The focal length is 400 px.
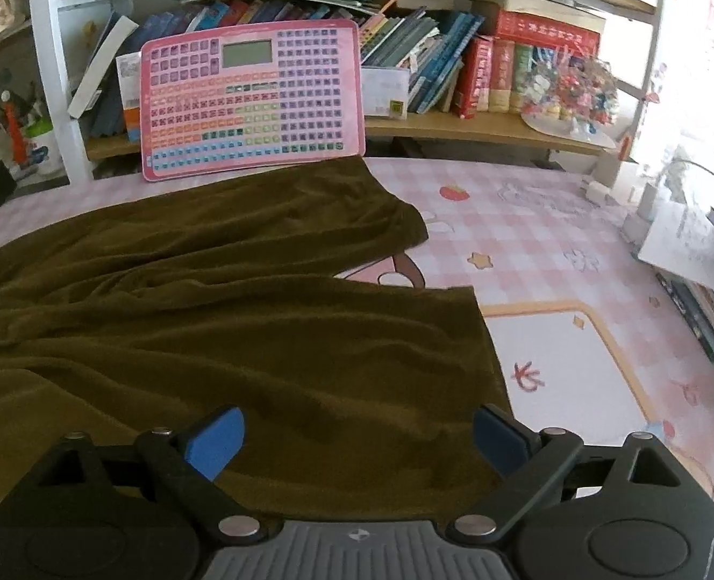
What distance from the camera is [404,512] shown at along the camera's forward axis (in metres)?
0.187

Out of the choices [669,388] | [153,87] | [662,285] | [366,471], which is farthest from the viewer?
[153,87]

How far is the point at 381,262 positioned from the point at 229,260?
13.5 centimetres

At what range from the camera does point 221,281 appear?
0.310 metres

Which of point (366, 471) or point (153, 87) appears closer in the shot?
point (366, 471)

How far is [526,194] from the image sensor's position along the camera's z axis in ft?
1.609

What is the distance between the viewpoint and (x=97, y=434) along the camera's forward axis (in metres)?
0.196

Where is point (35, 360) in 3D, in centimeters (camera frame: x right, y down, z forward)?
(-24.6, 4.9, 23.2)

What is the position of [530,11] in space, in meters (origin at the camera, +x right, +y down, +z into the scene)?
(0.268, -0.440, 0.475)

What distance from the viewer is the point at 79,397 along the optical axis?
0.731ft

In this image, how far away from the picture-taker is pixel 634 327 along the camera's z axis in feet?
1.024

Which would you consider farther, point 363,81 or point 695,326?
point 363,81

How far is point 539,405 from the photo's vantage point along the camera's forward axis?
252mm

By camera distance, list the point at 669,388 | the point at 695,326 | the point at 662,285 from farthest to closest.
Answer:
the point at 662,285, the point at 695,326, the point at 669,388

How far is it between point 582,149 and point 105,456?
2.354 ft

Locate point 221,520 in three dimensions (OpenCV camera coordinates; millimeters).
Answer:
(-22, 37, 55)

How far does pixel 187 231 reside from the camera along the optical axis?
35.1 cm

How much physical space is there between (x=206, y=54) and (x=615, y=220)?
60.5cm

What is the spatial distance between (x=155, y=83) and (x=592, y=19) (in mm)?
692

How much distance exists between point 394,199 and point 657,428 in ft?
1.105

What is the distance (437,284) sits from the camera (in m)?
0.345

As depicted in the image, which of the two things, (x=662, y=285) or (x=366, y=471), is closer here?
(x=366, y=471)

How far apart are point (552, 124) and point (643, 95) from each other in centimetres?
18.0
